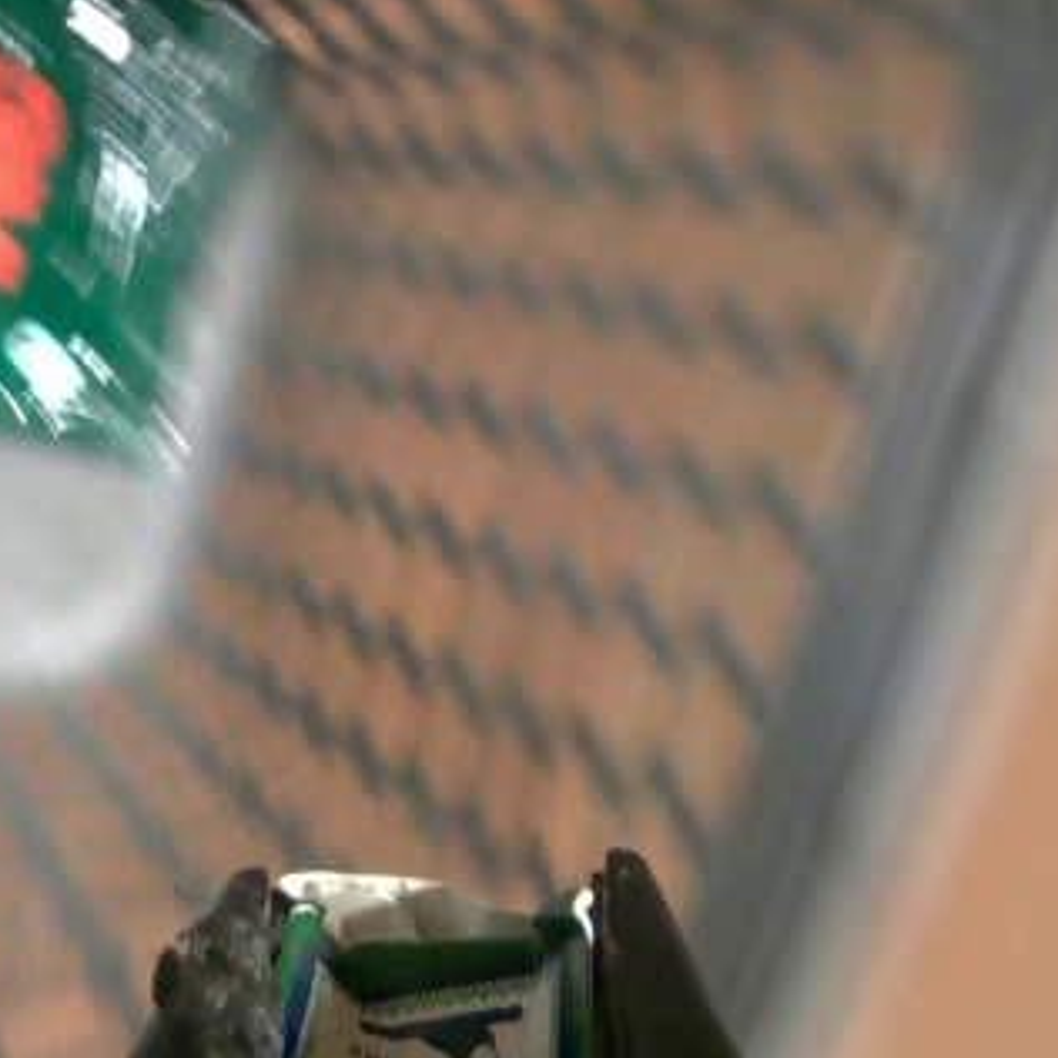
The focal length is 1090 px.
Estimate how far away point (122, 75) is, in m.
0.298
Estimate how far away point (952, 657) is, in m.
0.218
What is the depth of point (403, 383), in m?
0.306
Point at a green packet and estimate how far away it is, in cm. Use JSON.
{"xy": [477, 1012], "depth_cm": 7.0}
